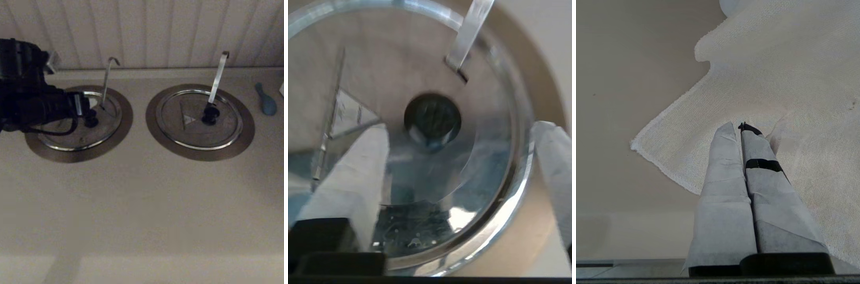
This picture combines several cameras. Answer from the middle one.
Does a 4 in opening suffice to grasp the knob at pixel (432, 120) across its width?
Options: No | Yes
Yes
